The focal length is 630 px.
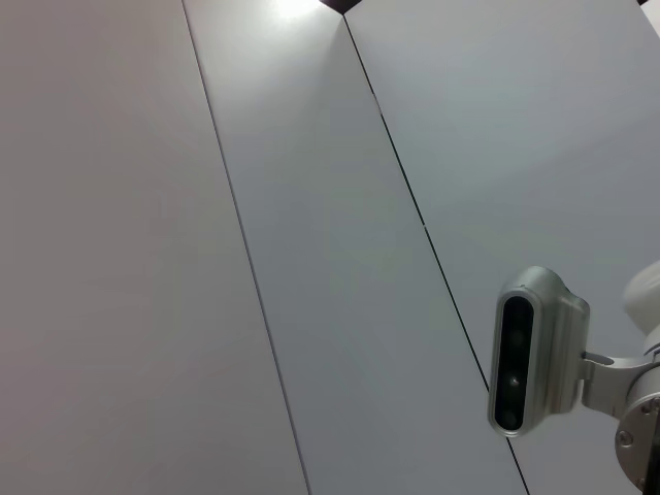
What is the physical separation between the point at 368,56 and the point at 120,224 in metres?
0.683

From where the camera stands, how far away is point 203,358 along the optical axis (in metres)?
0.531

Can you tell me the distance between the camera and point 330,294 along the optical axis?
0.710m

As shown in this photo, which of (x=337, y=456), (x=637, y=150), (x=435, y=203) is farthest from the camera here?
(x=435, y=203)

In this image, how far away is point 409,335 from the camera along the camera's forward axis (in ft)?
2.597

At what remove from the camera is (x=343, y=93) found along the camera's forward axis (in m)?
0.987

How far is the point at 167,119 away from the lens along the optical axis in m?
0.642

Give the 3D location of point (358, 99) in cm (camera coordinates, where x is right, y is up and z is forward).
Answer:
(5.7, 24.3, 101.4)

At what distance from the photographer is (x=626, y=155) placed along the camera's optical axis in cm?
78.6

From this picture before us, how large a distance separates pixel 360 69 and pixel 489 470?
2.199ft

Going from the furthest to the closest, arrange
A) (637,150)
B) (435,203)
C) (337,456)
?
1. (435,203)
2. (637,150)
3. (337,456)

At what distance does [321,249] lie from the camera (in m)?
0.739

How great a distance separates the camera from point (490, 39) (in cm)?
93.1

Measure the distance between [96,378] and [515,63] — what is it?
719 millimetres

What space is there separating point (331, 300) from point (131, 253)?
25.2cm

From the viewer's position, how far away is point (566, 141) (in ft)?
2.747

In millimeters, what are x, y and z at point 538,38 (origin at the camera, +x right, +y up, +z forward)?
(299, 294, 880)

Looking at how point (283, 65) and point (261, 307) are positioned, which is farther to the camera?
point (283, 65)

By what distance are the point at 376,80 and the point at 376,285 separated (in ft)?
1.419

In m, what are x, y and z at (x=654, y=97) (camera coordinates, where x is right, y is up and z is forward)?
(0.403, 0.186, 0.772)

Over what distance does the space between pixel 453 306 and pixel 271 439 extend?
1.480ft

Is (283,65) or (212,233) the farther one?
(283,65)

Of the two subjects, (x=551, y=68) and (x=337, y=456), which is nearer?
(x=337, y=456)
